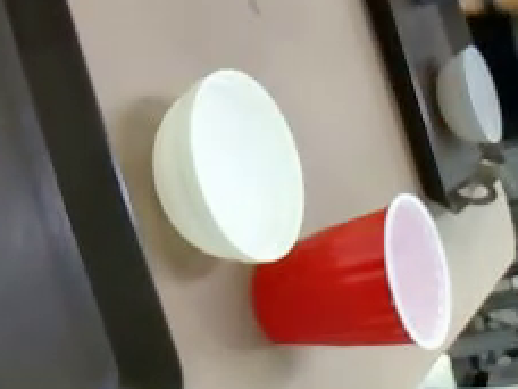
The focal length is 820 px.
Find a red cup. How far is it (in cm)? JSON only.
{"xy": [369, 280], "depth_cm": 47.7}
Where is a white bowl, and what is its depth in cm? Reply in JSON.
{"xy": [226, 160], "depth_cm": 46.4}
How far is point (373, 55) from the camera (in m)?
0.811
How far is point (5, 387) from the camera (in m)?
0.343
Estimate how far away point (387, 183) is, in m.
0.775
